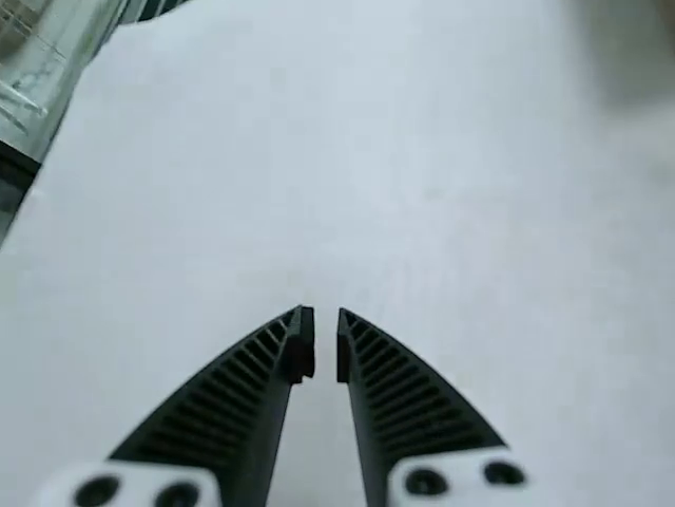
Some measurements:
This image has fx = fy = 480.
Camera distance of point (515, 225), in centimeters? Point (515, 225) sits about 20.6 cm away.
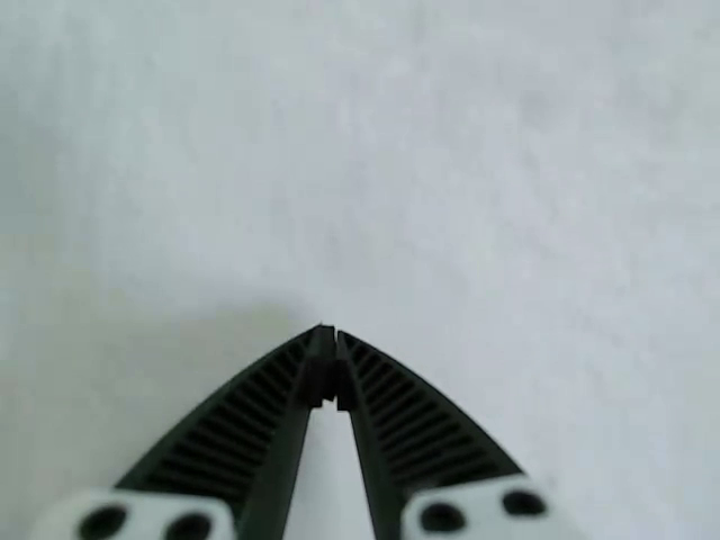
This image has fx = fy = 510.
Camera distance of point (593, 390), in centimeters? Point (593, 390) sits about 13.8 cm away.
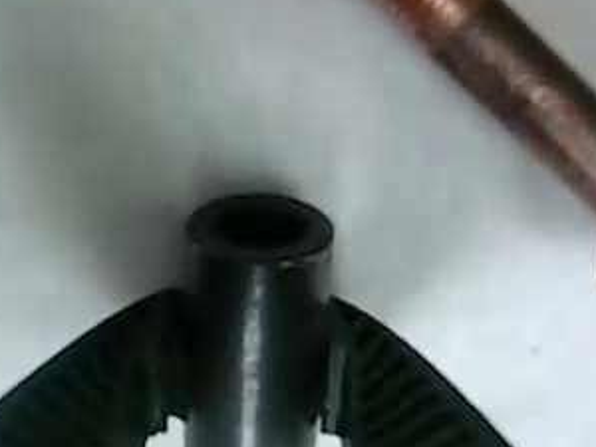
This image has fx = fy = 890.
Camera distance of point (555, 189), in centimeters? Point (555, 189) sits about 11.0 cm away.
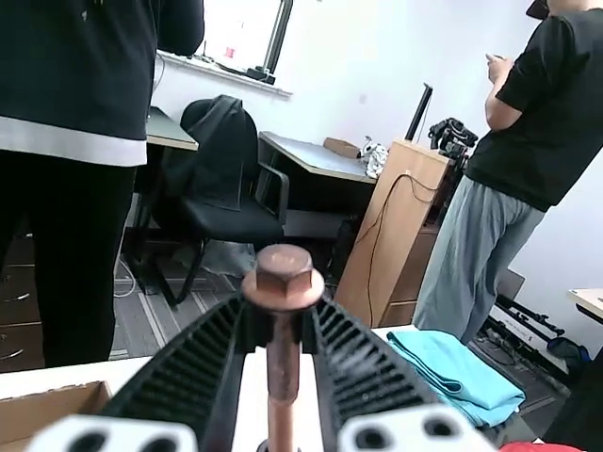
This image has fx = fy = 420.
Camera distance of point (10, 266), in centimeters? Point (10, 266) sits about 115.6 cm away.
